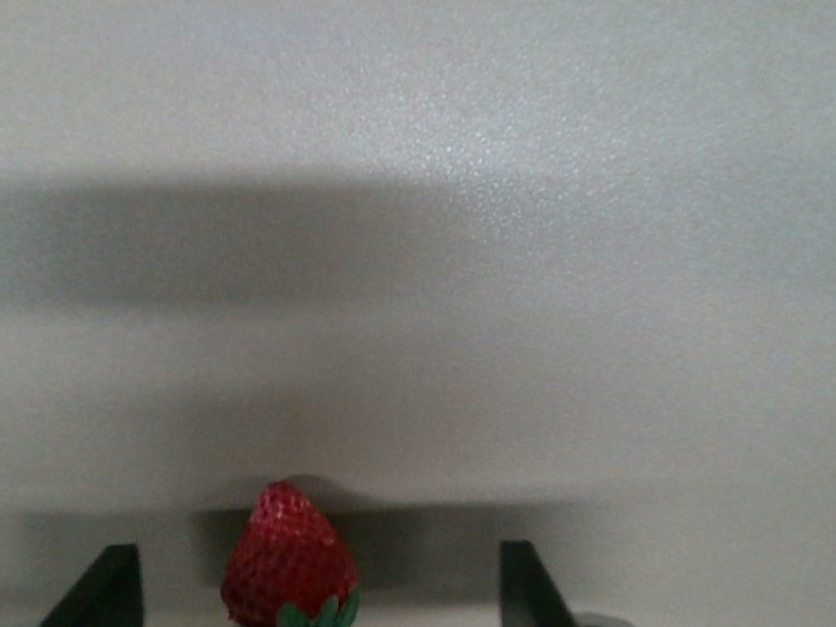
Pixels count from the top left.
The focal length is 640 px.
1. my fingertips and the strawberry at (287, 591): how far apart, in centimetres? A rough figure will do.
Distance is 3 centimetres.
